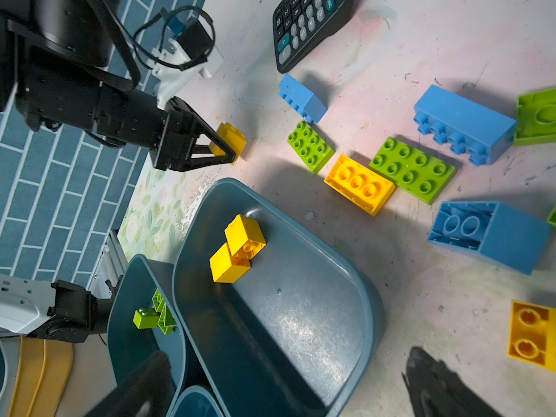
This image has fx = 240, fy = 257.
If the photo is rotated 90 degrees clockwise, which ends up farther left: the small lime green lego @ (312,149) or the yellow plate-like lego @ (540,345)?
the yellow plate-like lego
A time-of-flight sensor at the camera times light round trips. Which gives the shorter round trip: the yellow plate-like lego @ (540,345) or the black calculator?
the yellow plate-like lego
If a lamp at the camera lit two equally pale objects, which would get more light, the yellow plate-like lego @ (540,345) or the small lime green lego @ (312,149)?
the yellow plate-like lego
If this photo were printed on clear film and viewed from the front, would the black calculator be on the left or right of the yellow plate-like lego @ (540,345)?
left
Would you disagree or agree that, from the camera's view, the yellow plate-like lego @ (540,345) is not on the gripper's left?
agree
